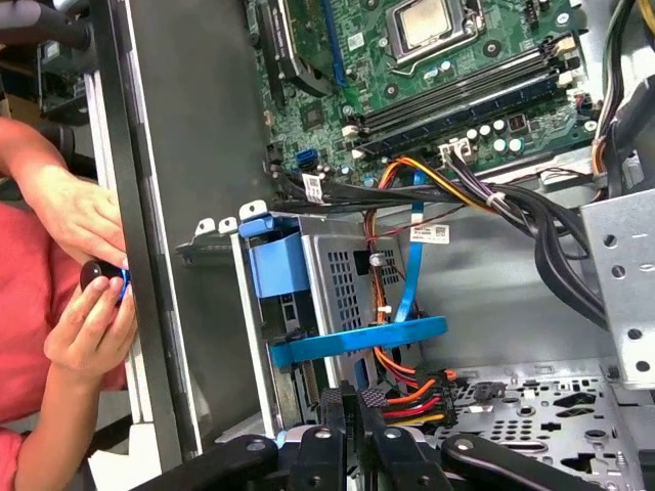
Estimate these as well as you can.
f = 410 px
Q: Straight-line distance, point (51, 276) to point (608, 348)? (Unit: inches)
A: 28.0 inches
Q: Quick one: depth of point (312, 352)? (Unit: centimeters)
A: 15.5 centimeters
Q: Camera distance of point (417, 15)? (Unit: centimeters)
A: 29.9 centimeters
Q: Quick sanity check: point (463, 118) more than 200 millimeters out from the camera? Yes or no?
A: yes
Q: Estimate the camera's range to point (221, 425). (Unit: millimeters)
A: 244 millimeters
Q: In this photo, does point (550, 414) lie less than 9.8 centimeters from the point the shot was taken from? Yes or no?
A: no
